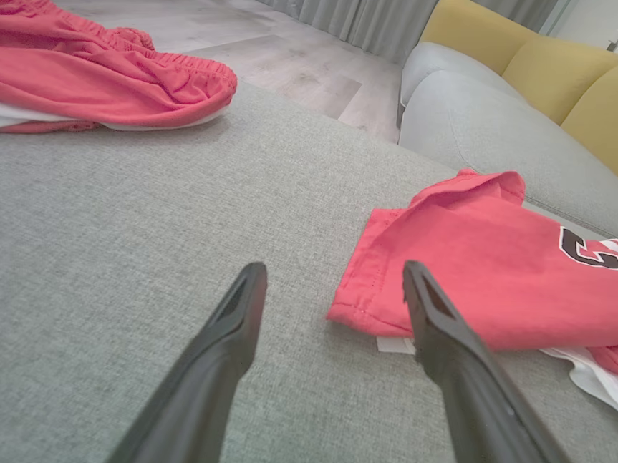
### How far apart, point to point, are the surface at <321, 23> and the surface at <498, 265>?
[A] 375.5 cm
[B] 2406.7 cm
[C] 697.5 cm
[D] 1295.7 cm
[A]

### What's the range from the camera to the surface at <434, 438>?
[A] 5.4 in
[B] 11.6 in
[A]

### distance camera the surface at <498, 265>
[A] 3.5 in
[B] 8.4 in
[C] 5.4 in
[B]

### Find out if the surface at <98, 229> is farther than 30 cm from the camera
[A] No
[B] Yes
[A]

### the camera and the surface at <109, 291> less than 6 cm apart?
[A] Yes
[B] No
[B]

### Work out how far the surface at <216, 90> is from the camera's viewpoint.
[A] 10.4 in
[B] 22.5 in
[A]

